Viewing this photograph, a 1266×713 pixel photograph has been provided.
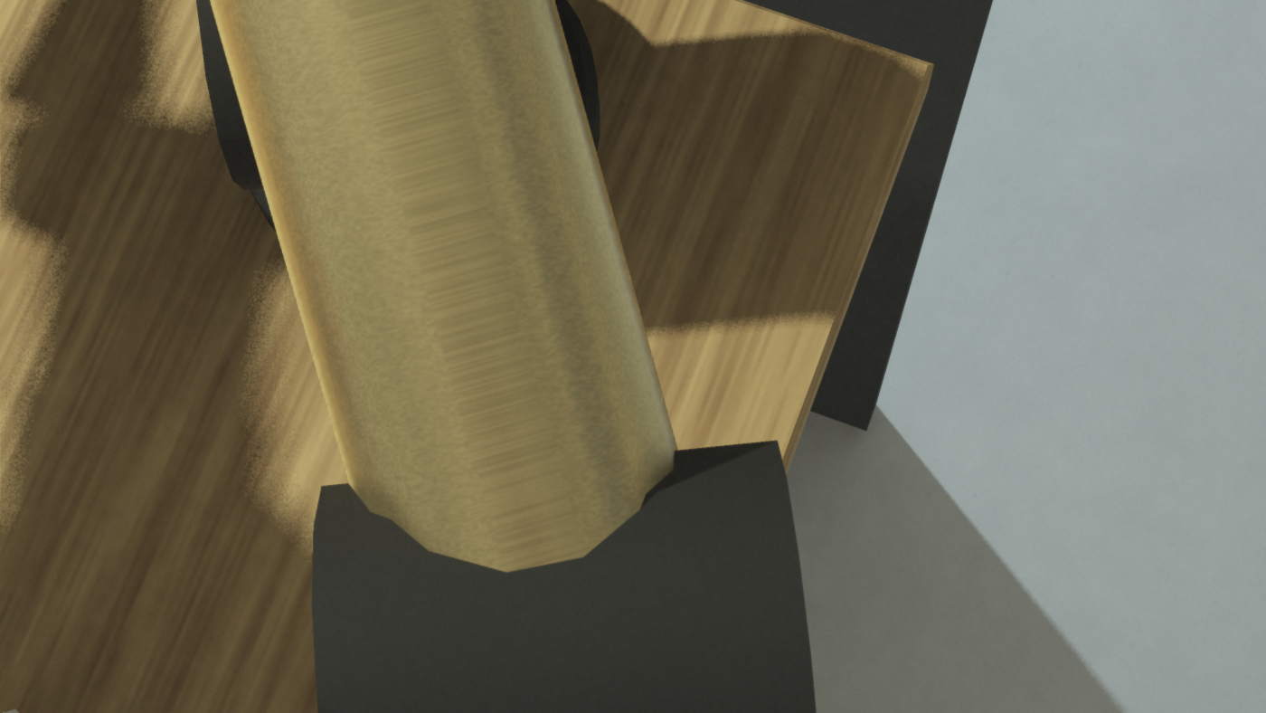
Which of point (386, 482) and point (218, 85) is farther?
point (218, 85)

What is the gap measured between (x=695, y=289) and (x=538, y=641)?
346 mm

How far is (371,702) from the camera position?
0.524 meters

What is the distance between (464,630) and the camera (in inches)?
20.77

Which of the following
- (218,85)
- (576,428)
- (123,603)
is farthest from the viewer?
(123,603)

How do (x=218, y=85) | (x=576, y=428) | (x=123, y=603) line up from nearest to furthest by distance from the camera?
1. (x=576, y=428)
2. (x=218, y=85)
3. (x=123, y=603)

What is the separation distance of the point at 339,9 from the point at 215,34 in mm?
225

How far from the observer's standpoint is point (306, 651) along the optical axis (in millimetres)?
824

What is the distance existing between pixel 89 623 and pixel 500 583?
1.119 feet

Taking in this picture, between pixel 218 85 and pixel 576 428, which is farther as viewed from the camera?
pixel 218 85

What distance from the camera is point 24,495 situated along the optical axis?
0.842 metres

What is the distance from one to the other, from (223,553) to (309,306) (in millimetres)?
306

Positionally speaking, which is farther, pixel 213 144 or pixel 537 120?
pixel 213 144

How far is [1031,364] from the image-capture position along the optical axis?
5.268 feet

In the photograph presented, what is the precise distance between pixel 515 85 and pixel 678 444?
325 mm

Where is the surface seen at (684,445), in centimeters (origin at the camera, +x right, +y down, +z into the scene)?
(1.9, 3.2, 84.1)

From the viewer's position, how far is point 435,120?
1.722 feet

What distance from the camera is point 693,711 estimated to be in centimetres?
52.5

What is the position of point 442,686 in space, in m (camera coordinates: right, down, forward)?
(-0.042, 0.073, 0.524)

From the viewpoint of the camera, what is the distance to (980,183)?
1643 millimetres

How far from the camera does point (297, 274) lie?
0.552m

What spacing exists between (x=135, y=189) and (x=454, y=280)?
0.378 m

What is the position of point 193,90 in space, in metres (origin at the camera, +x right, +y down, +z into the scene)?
(-0.165, -0.100, 0.884)
